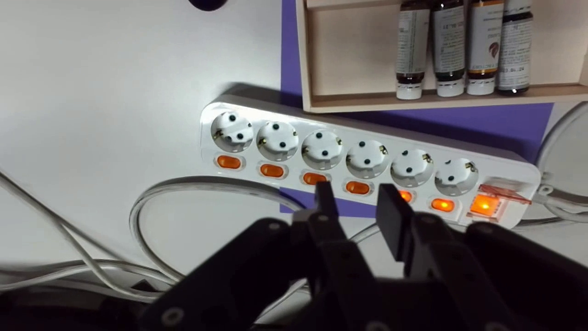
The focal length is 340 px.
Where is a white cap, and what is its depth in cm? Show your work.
Position in the image: (409, 91)
Opposite edges: (396, 91), (421, 91)
Size in pixels = 421 − 396 = 25 px
Physical size ≈ 2.2 cm
Distance from the camera = focal length × physical size ÷ size in pixels = 340 × 2.2 ÷ 25 = 29.9 cm
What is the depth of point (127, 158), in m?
0.365
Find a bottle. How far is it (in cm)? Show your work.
Position in the image: (517, 21)
Opposite edges: (501, 46), (530, 48)
Size in pixels = √((530 − 501)² + (48 − 46)²) = 29 px
Physical size ≈ 2.6 cm
Distance from the camera = focal length × physical size ÷ size in pixels = 340 × 2.6 ÷ 29 = 30.5 cm
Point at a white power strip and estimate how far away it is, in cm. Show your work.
Position in the image: (280, 147)
Opposite edges: (201, 131), (531, 197)
Size in pixels = √((531 − 201)² + (197 − 131)²) = 337 px
Physical size ≈ 31.2 cm
Distance from the camera = focal length × physical size ÷ size in pixels = 340 × 31.2 ÷ 337 = 31.5 cm
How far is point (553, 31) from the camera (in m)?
0.291
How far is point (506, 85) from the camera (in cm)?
29.7
